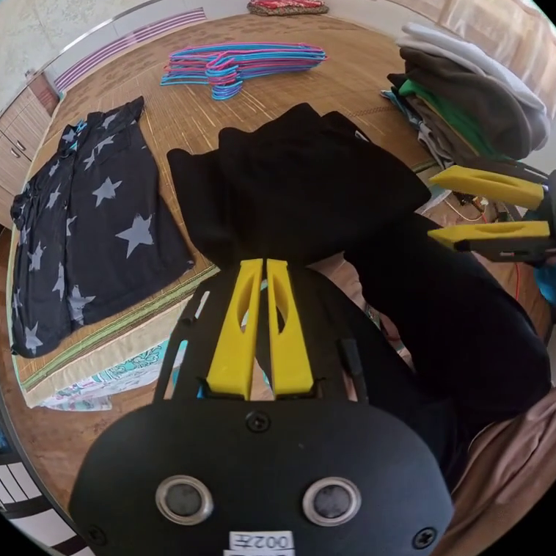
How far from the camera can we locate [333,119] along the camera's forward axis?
25.9 centimetres

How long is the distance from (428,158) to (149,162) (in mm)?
502

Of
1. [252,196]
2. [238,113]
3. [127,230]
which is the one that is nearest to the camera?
[252,196]

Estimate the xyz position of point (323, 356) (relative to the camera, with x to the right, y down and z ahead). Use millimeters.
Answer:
(16, 29, 72)

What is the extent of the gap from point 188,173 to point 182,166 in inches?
0.75

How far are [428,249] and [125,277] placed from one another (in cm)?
38.3

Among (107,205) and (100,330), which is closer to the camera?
(100,330)

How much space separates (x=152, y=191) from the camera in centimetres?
25.0

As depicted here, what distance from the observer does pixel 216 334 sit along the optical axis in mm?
78

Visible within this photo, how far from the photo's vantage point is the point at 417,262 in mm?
226

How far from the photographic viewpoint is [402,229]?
24.2cm

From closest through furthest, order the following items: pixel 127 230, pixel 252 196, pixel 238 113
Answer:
pixel 252 196
pixel 127 230
pixel 238 113

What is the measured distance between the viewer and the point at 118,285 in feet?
0.72

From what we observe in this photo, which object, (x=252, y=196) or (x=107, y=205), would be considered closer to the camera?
(x=252, y=196)

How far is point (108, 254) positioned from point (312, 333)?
29.7 cm

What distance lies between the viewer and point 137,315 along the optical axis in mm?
215

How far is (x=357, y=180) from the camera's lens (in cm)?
20.9

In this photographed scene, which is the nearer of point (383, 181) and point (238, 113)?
point (383, 181)

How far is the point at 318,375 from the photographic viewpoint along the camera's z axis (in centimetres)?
6.7

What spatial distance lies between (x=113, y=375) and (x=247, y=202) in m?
0.29

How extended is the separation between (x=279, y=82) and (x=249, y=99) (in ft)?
0.35

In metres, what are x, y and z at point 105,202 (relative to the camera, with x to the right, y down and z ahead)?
(-0.285, -0.118, 0.254)

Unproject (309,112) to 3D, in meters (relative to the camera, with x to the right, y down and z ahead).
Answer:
(0.048, -0.232, 0.234)
